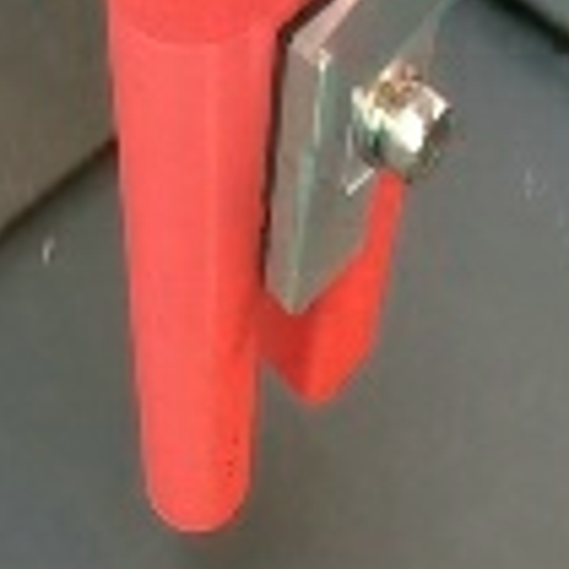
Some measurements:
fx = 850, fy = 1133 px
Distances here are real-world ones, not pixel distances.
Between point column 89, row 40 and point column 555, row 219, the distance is 0.164 m.
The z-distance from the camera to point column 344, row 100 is 0.121 m.
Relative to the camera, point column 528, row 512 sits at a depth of 0.242 m.
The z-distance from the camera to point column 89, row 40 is 0.291 m.
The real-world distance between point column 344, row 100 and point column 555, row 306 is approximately 0.177 m.
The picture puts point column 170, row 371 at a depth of 0.160 m.
